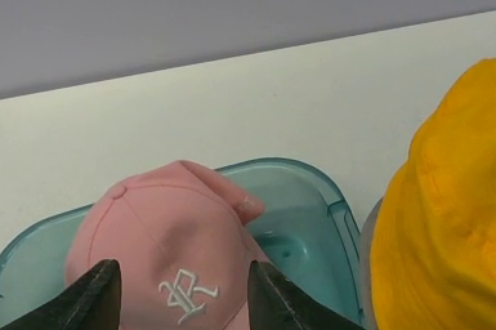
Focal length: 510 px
Operator: The yellow hat at <486, 249> sideways from the fingers: how far?
A) left by 14 cm B) right by 14 cm
Robot: B
Operator: The pale pink hat at <170, 223> — how far ahead of the fingertips along the approach axis?
A) 17 cm B) 9 cm
Robot: A
Operator: Advance the TCP 6 cm along its approach direction: would it remain short of the yellow hat at <486, 249>?
A) No B) Yes
Robot: A
